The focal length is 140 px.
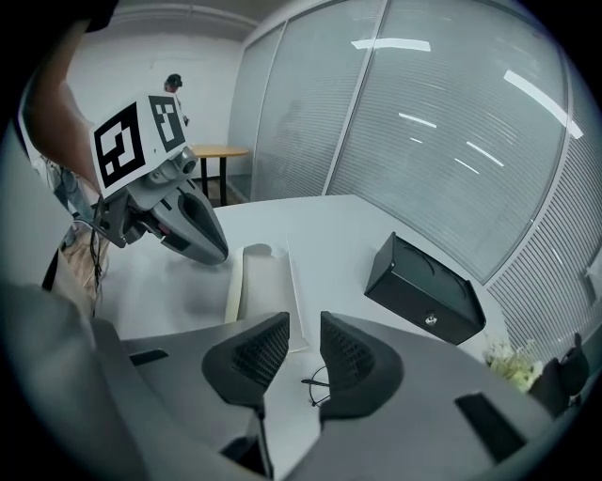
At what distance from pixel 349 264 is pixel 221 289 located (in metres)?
0.250

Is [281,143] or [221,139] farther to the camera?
[221,139]

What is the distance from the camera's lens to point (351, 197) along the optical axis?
739mm

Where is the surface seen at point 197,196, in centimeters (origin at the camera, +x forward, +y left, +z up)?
(15.3, 13.7, 5.9)

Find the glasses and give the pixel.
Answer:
(315, 382)

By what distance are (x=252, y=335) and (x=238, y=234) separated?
0.258 metres

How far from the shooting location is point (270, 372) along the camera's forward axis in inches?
3.09

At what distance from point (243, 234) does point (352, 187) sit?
0.777 m

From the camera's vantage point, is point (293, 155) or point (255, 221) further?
point (293, 155)

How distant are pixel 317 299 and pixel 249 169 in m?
1.963

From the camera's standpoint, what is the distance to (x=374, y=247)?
0.390 m

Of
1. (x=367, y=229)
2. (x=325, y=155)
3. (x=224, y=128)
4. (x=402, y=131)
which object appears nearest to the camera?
(x=367, y=229)

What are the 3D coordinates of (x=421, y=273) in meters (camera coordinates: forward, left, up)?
(0.217, -0.217, -0.056)

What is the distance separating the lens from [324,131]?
2.759 feet

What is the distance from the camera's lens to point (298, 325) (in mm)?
175

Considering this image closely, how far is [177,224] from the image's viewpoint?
110 millimetres

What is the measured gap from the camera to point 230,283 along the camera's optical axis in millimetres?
187

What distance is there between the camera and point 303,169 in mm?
1081
